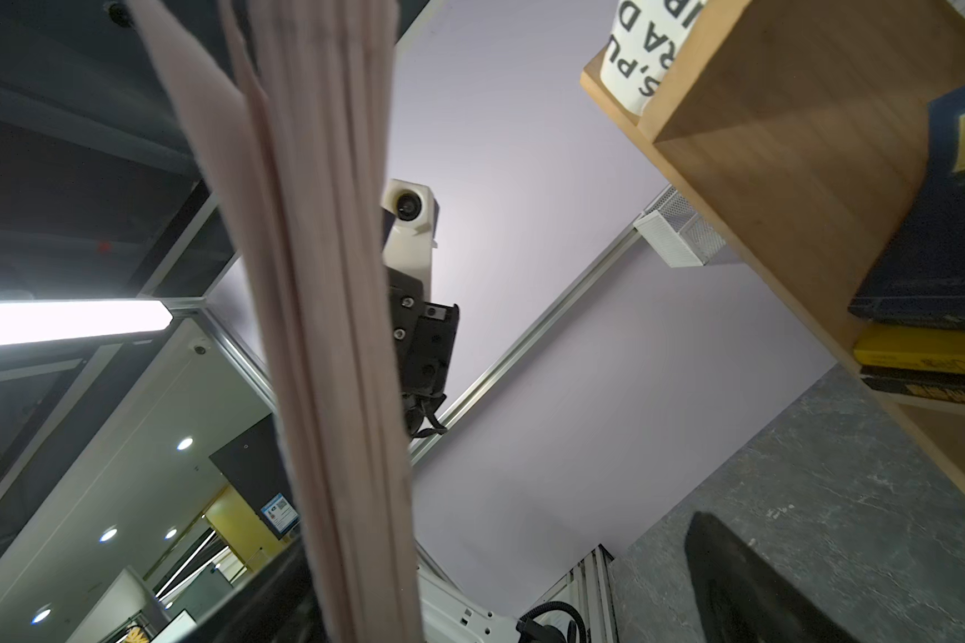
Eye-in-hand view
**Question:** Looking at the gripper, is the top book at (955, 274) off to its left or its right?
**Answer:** Right.

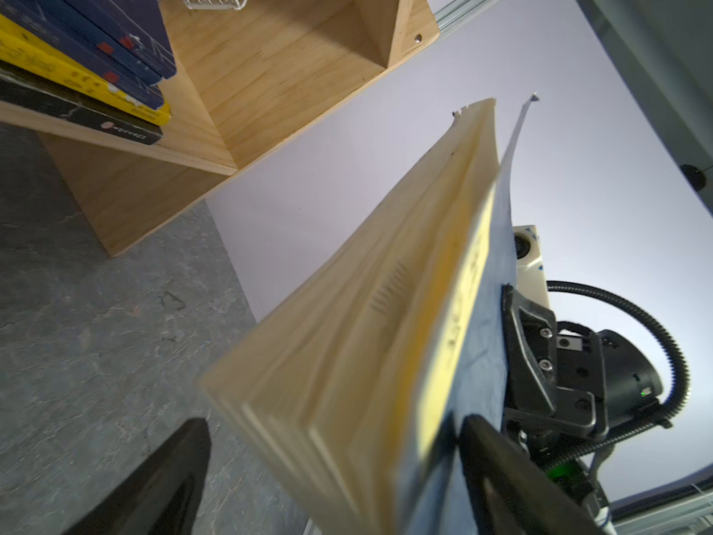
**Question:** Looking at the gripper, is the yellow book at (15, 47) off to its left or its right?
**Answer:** Left.

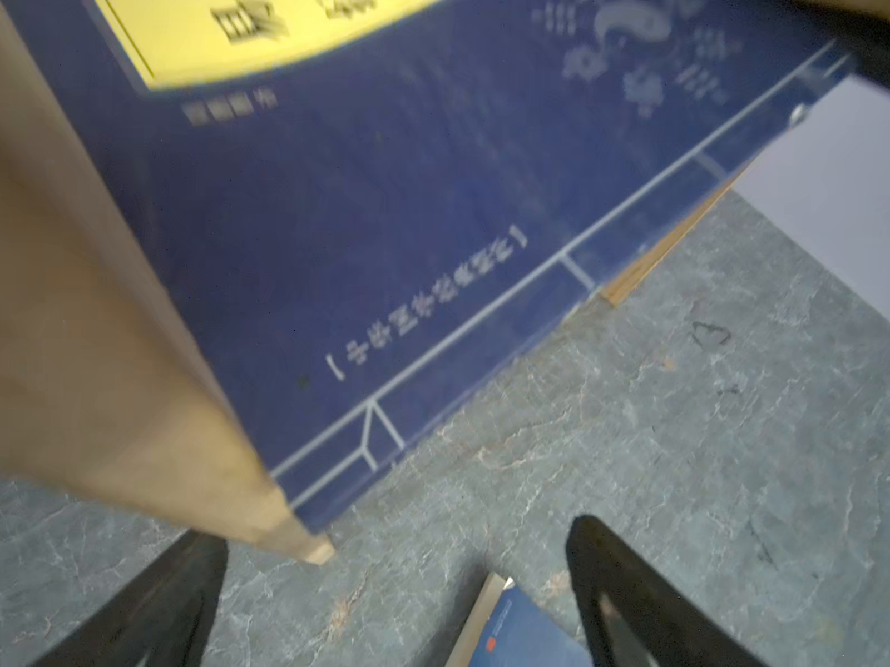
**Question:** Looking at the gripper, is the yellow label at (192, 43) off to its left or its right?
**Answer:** Left.

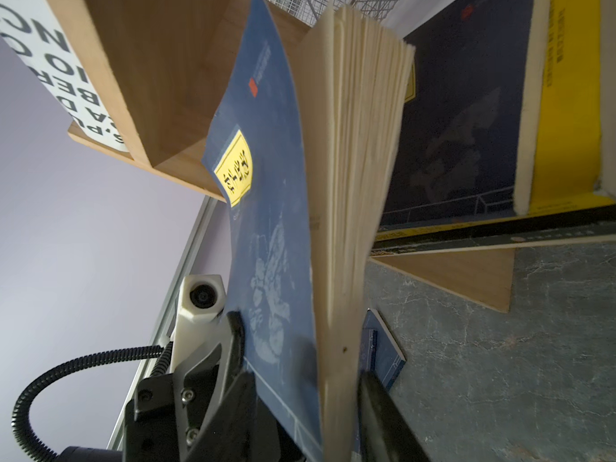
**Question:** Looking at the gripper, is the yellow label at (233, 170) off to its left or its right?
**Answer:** Left.

